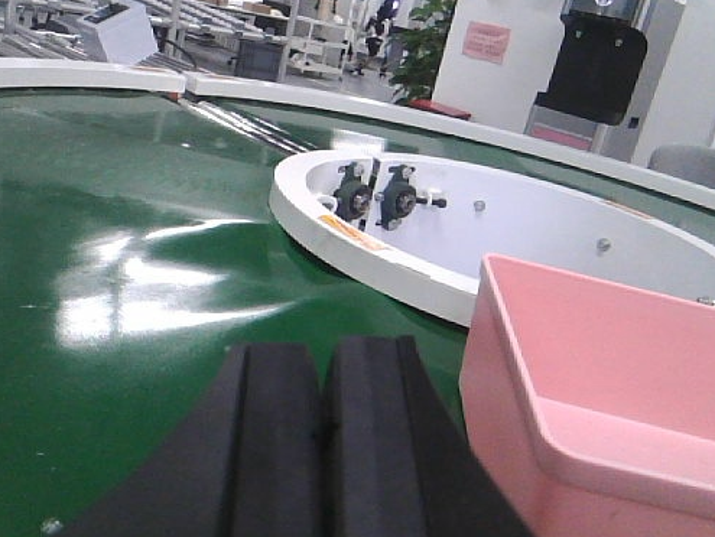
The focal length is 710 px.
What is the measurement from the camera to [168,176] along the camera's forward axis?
33.11 inches

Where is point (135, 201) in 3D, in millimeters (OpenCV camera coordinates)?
(-233, -70, 737)

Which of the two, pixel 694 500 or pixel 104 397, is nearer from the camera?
pixel 694 500

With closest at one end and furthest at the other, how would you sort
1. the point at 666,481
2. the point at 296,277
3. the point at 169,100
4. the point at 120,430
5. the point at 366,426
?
1. the point at 366,426
2. the point at 666,481
3. the point at 120,430
4. the point at 296,277
5. the point at 169,100

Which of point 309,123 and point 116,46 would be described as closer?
point 309,123

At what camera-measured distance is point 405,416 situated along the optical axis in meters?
0.100

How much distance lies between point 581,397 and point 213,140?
0.709m

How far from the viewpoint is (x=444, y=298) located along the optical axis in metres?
0.631

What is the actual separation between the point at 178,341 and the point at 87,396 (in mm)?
92

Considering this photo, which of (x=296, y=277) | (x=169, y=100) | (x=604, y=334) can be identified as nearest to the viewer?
(x=604, y=334)

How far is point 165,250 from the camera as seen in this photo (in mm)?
641

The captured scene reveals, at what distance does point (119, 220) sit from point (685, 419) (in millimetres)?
509

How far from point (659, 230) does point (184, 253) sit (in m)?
0.719

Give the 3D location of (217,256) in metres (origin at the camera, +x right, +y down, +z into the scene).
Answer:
(-0.129, -0.011, 0.655)

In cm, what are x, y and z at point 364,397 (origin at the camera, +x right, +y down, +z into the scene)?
(0.1, 1.8, 10.2)

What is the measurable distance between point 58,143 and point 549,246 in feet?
2.459

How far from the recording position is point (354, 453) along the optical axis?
92 mm

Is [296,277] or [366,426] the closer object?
[366,426]

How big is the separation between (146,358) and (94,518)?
408 mm

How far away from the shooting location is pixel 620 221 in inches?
43.24

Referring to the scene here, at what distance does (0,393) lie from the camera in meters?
0.400

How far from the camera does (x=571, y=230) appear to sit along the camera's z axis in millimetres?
1145

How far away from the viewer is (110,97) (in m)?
1.169
